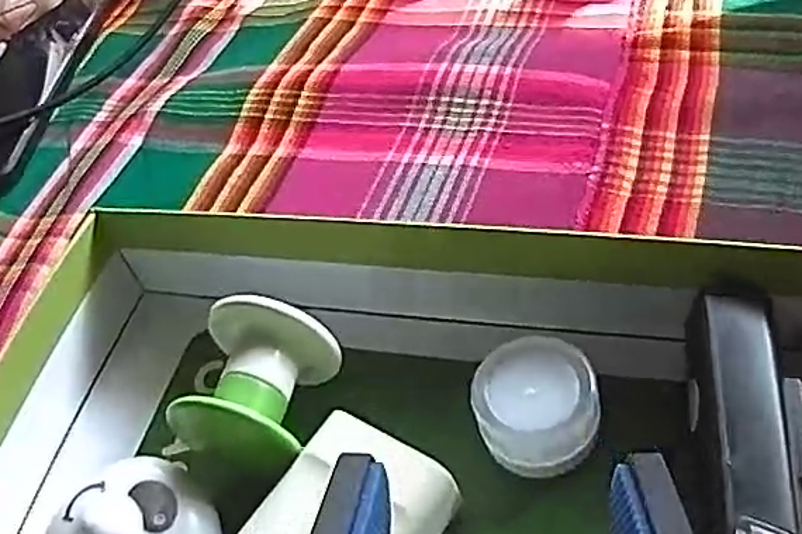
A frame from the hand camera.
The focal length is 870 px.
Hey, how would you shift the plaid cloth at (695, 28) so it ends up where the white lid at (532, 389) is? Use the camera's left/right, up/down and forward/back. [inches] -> Left 2.5 in, down 4.3 in, back 4.2 in
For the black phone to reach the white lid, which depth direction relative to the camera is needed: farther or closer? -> Closer
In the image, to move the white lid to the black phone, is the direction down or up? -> Up
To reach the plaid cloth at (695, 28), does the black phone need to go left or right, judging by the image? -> Right
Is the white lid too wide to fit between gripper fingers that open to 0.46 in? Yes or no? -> Yes
